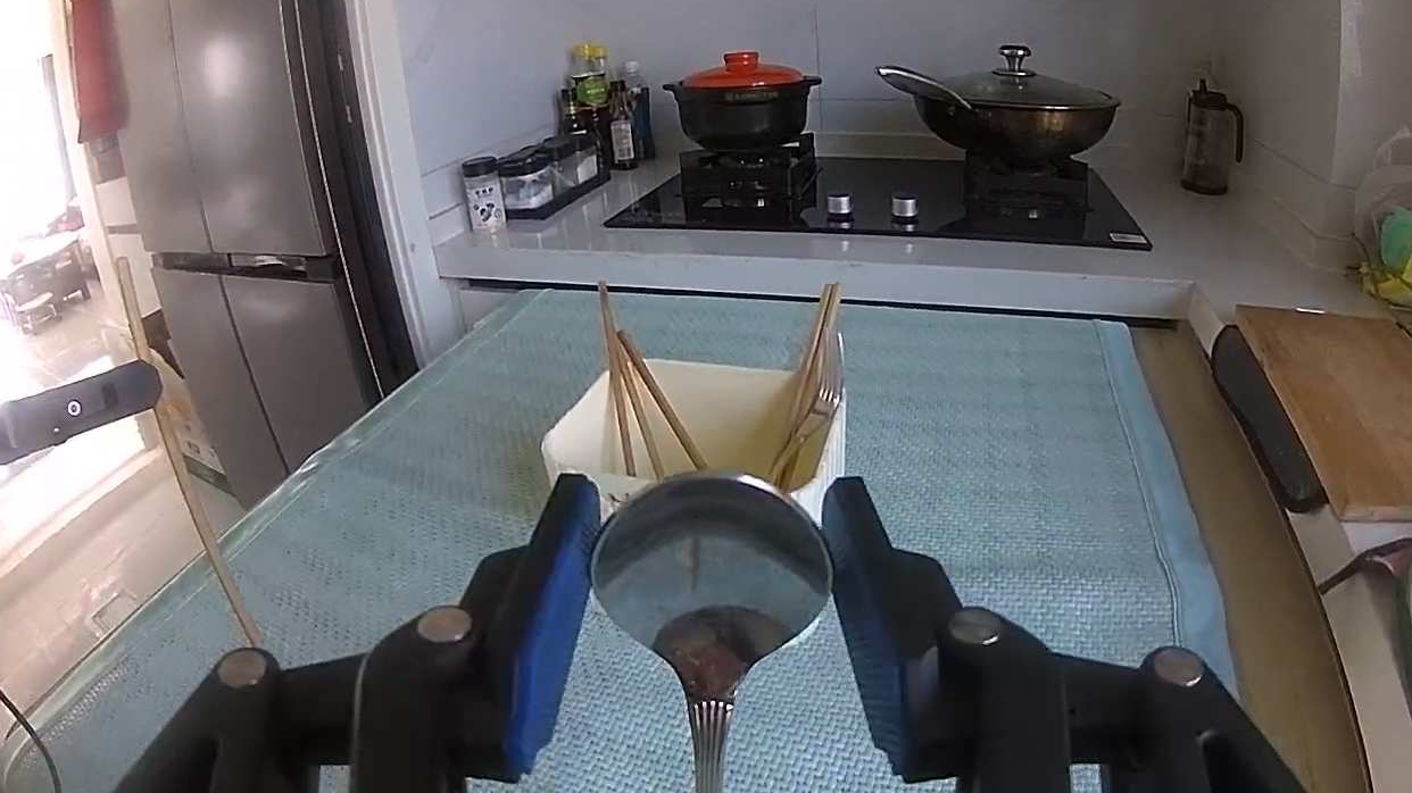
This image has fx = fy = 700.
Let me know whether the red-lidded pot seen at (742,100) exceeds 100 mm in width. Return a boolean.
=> True
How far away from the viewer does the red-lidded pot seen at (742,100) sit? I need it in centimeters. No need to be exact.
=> 100 cm
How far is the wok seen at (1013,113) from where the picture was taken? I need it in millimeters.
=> 820 mm
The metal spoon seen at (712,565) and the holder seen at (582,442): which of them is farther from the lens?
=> The holder
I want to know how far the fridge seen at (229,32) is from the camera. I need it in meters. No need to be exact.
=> 0.91 m
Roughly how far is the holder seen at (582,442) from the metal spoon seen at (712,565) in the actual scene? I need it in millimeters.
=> 320 mm
